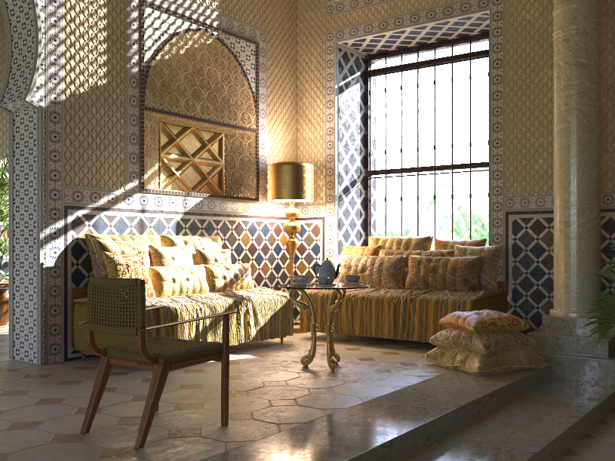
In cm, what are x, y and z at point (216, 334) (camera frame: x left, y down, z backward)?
(117, 134, -859)

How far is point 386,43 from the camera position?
38.4ft

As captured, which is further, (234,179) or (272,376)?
(234,179)

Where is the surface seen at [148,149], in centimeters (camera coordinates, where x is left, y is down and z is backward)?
(225, -115, -958)

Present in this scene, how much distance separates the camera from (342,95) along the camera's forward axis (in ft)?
38.9

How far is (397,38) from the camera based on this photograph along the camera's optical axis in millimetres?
11435

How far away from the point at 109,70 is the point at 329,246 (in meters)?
4.70

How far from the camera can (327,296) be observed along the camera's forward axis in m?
10.1

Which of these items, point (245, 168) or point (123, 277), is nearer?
point (123, 277)

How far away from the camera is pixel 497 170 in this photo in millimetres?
9875

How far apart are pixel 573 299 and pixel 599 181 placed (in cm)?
153

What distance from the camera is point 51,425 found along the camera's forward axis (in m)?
5.41

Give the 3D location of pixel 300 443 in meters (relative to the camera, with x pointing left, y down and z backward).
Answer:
(0.05, 1.56, -4.87)

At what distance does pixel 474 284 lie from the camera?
9.29 m

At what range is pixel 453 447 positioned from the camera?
5.31m

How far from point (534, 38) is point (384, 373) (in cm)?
543

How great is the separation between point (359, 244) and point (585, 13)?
5.54 meters

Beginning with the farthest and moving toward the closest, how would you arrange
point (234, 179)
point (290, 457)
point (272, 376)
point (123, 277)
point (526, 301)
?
point (234, 179), point (526, 301), point (123, 277), point (272, 376), point (290, 457)

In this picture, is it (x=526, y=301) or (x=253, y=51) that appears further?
(x=253, y=51)

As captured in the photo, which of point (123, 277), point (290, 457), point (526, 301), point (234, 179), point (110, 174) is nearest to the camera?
point (290, 457)

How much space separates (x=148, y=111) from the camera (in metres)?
9.52

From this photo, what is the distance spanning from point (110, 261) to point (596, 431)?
5725mm

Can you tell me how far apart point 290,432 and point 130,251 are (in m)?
4.29
